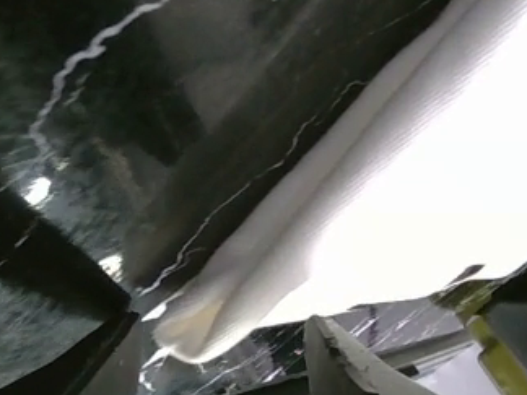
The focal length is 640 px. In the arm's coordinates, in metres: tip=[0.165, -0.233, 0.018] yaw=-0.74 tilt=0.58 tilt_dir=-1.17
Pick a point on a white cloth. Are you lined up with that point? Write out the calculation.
White cloth: at (462, 104)
Going straight down, the gripper lands at: (216, 326)
Offset right in the image: about 0.047 m
Offset up in the image: about 0.055 m
Image right, in the arm's axes = (cos(yaw), sin(yaw)) = (cos(-0.74), sin(-0.74)) = (0.738, -0.674)
Image up, in the arm's axes = (-sin(yaw), cos(yaw)) = (0.674, 0.738)
Move = offset right * image right + offset up * image up = 0.047 * (0.738, -0.674) + 0.055 * (0.674, 0.738) = (0.072, 0.009) m
Target = tip + move = (0.165, -0.233) + (0.072, 0.009) = (0.237, -0.224) m
Length of the move = sqrt(0.072^2 + 0.009^2) = 0.073 m
Lined up (within 0.02 m)? 0.073 >= 0.02, so no
